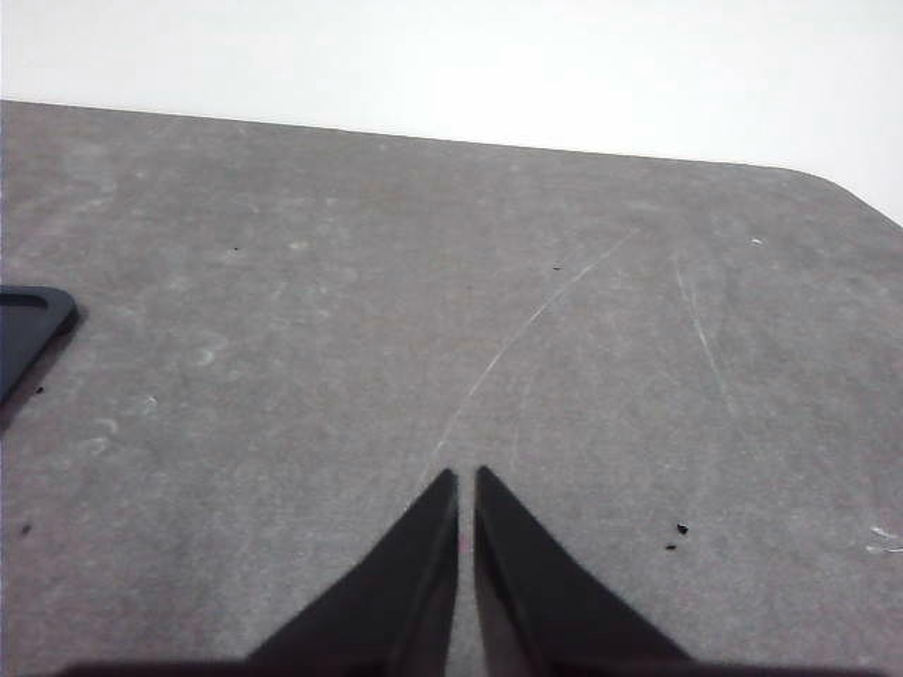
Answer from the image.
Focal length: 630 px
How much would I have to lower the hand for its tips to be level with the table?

11.7 cm

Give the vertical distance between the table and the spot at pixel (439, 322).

0.0 cm

